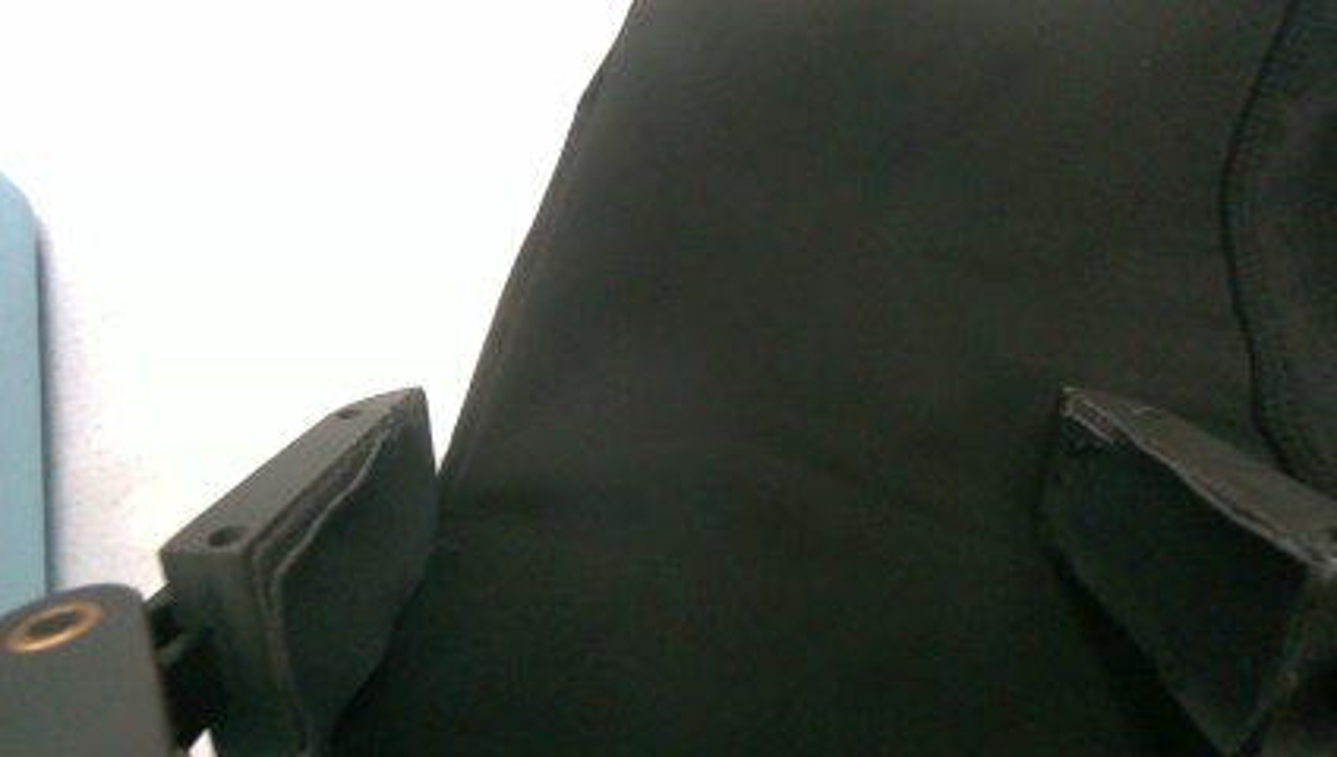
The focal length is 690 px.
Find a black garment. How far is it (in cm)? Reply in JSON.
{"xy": [878, 228], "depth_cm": 11.1}
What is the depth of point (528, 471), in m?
0.091
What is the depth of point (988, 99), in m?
0.126
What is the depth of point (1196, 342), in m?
0.103
